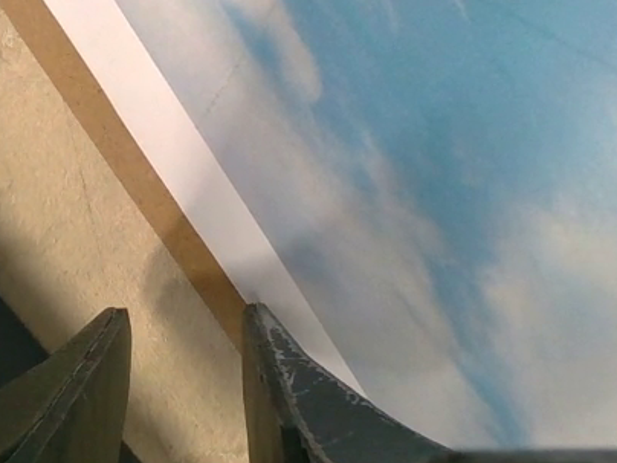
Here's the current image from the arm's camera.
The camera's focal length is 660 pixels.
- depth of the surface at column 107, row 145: 14 cm
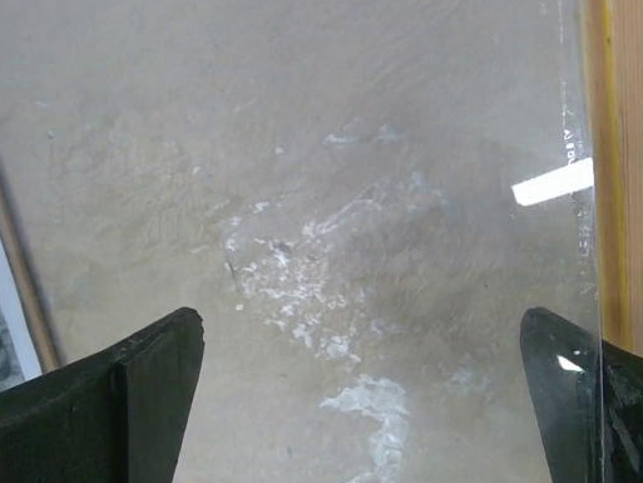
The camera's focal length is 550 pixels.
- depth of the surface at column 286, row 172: 20 cm
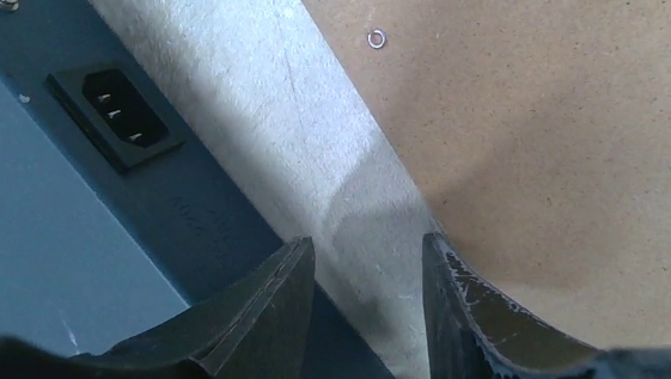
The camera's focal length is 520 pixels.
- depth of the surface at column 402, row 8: 13 cm
